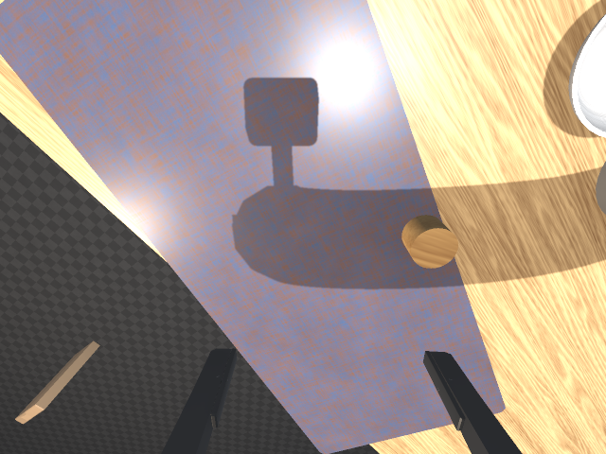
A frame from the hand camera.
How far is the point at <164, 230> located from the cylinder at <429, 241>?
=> 23.0 cm
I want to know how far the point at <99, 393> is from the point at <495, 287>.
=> 239.3 cm
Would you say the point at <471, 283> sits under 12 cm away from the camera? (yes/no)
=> no
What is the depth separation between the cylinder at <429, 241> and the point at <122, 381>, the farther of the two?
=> 155.6 cm
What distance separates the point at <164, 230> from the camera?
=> 26.2 cm
